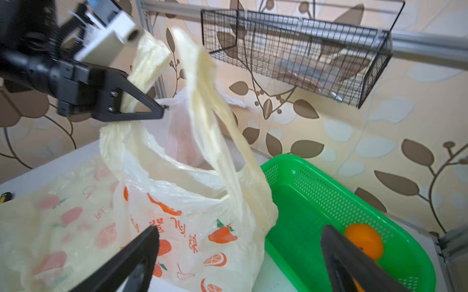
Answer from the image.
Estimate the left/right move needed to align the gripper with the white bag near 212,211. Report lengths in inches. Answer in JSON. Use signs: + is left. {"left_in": 1.2}
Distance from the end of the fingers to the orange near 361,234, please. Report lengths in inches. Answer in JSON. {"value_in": 16.1}
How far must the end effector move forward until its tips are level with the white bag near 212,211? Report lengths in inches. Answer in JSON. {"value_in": 3.0}
